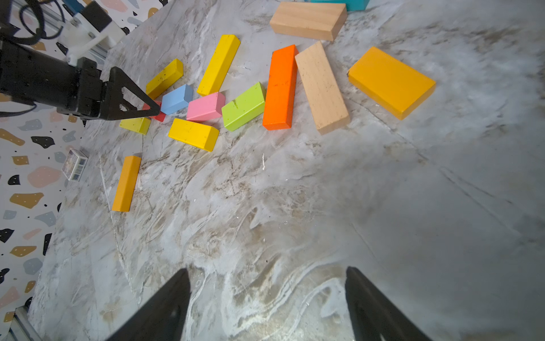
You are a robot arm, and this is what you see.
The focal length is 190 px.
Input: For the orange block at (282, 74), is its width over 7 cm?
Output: no
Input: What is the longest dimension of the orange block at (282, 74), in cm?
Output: 9.0
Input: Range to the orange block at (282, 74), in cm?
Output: 21.0
